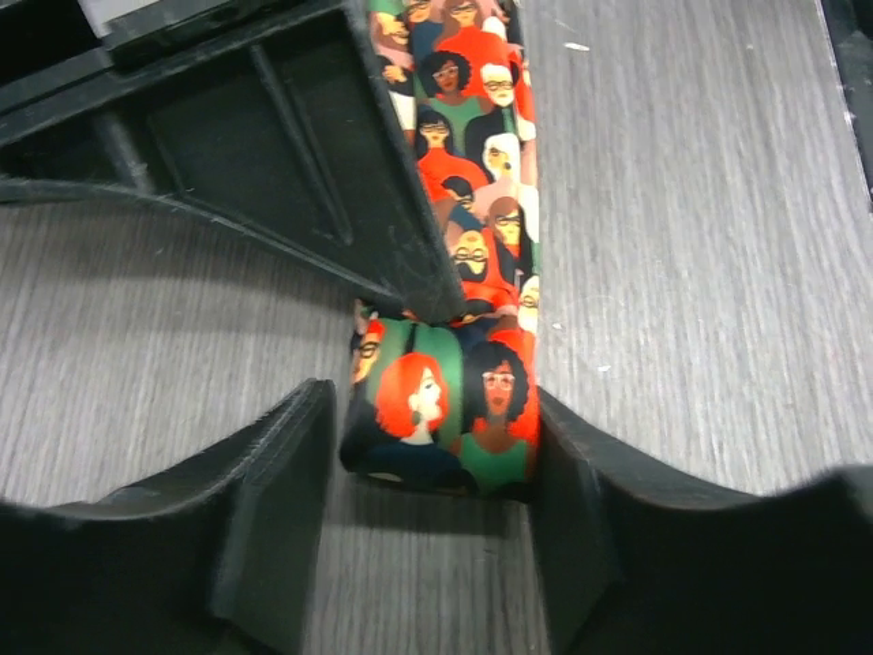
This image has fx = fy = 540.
<question>How far to the side of the end effector does the fabric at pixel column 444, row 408 lie? [centimeters] Answer in JSON. Use signs: + is right.</question>
<answer>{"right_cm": 0.5}</answer>
<question>Find the distance between the fabric and the camera. [centimeters] Answer in JSON.</question>
<answer>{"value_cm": 12.1}</answer>
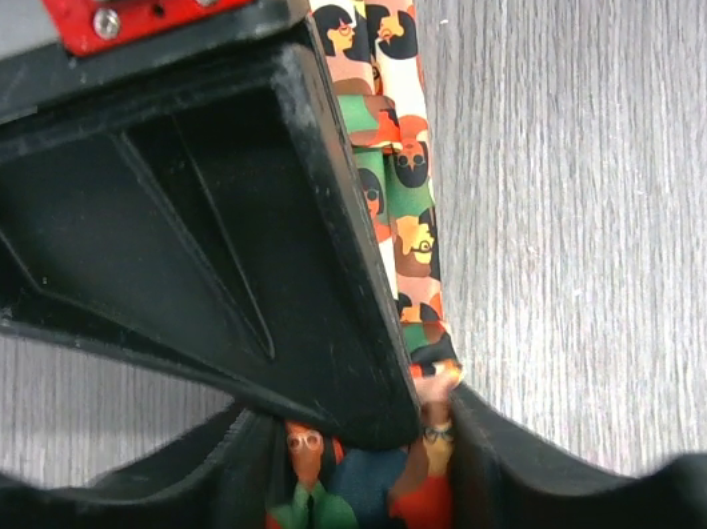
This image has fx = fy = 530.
<question>Find the distance between the fabric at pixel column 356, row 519 and the camera. [centimeters] Answer in JSON.</question>
<answer>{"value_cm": 10.6}</answer>
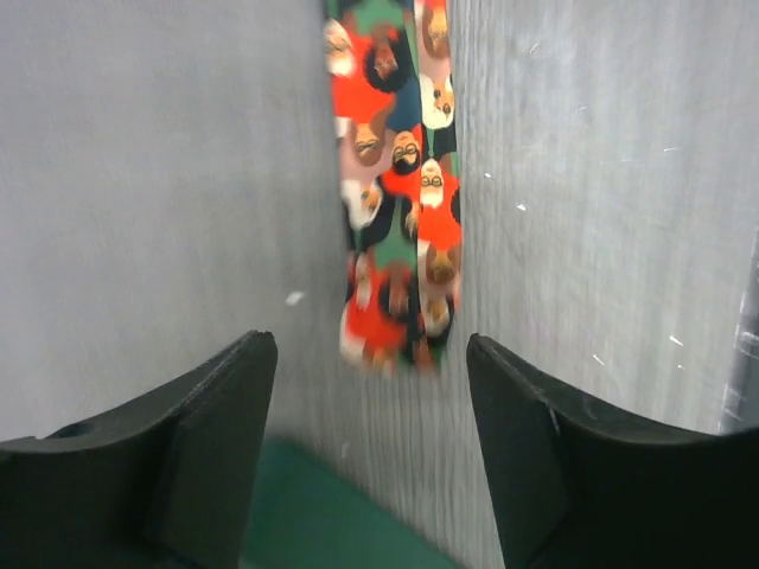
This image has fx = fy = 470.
<question>Find the distance between the fabric at pixel column 388, row 48 and the camera. [centimeters] Answer in JSON.</question>
<answer>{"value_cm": 16.2}</answer>
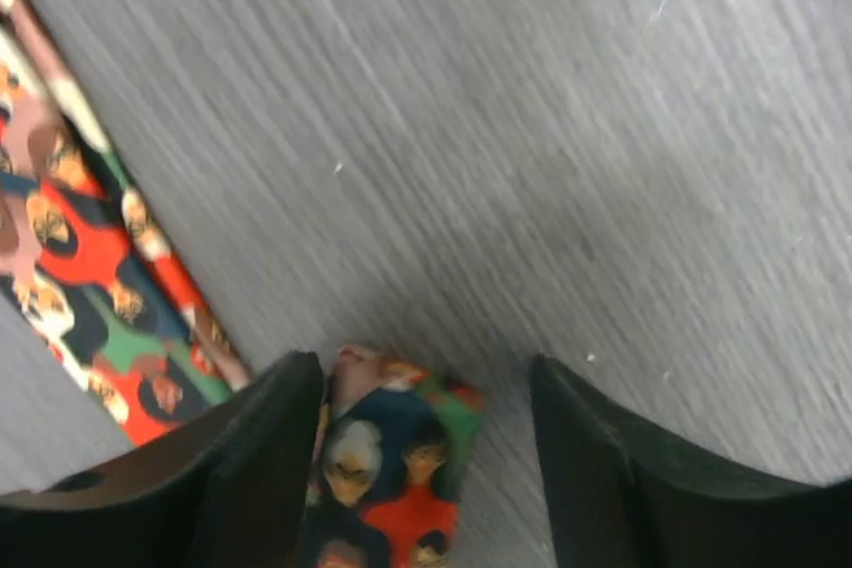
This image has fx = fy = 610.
<question>Find the distance between the fabric at pixel column 42, row 203 and the camera. [centimeters] Answer in JSON.</question>
<answer>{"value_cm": 15.4}</answer>
